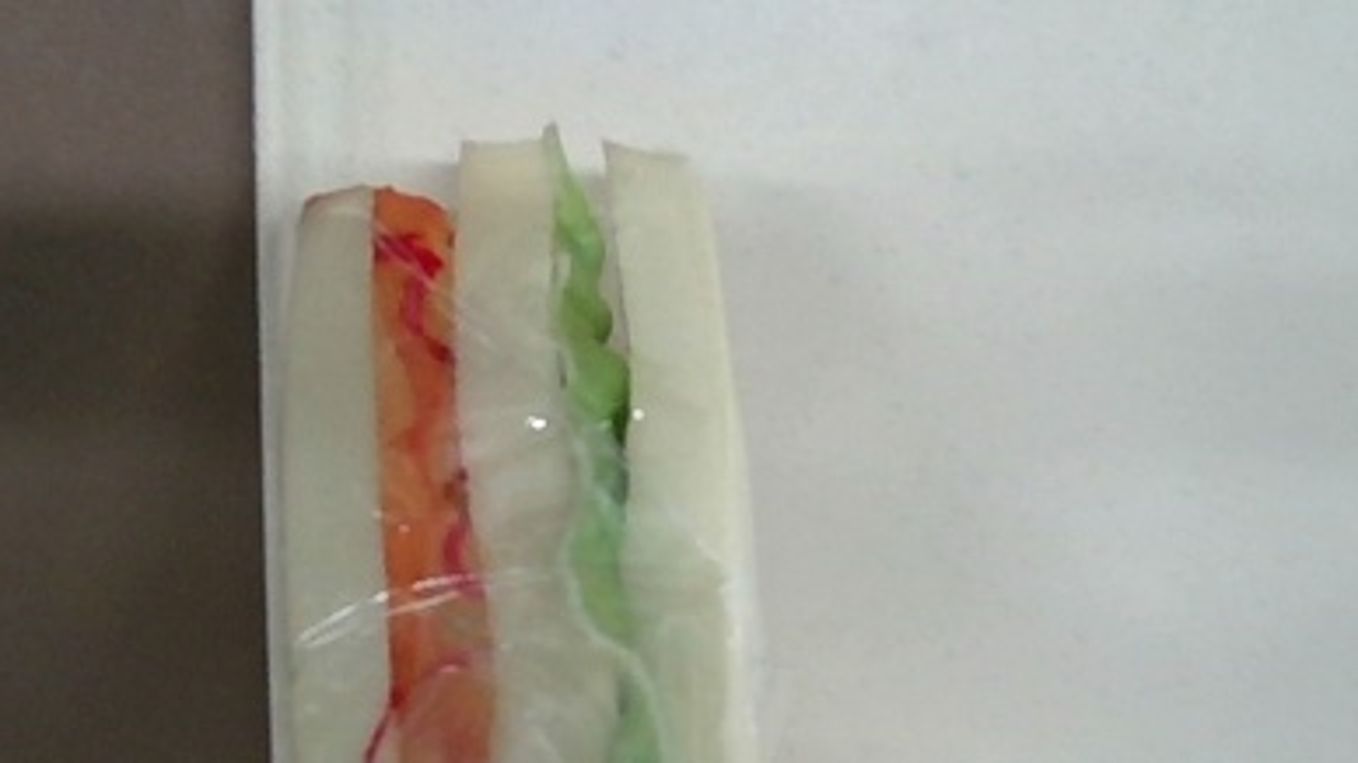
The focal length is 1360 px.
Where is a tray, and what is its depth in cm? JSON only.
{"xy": [1209, 365], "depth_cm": 22.7}
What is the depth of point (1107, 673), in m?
0.24
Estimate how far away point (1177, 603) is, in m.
0.24
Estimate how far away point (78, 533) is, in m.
0.20
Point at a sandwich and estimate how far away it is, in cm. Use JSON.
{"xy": [526, 680], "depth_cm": 12.5}
